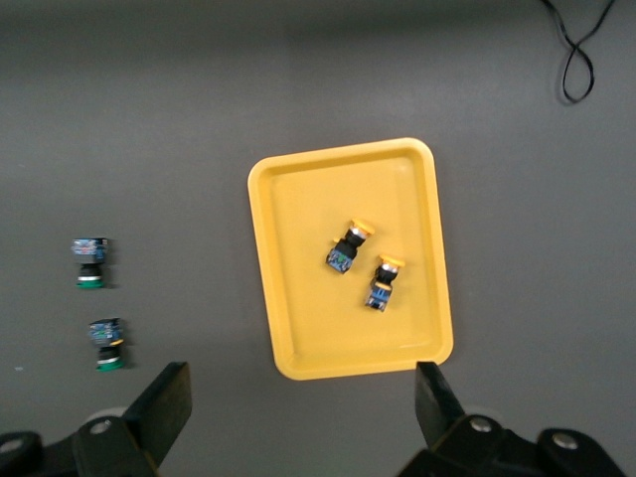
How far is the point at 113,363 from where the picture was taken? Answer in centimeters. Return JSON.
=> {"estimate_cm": 61}
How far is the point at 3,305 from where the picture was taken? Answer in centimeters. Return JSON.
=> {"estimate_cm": 63}
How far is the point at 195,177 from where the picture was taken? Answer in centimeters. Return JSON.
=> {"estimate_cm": 59}
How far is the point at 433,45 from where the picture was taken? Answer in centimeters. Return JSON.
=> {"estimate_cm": 55}
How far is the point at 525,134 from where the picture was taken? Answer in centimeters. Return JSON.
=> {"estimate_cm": 55}
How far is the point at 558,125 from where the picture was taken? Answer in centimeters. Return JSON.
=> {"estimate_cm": 54}
